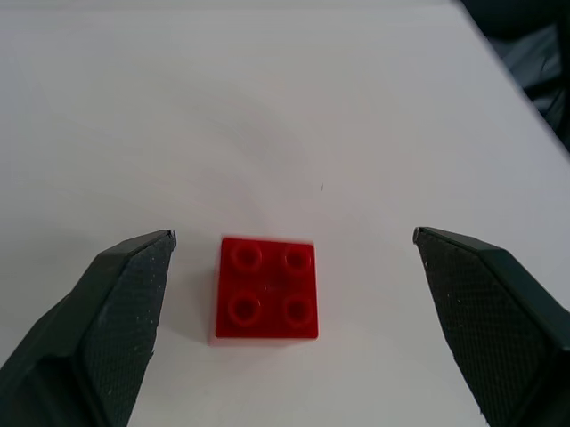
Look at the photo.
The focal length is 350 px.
The red cube lies at roughly eleven centimetres from the camera.
Side to side, the width of the red cube is about three centimetres.
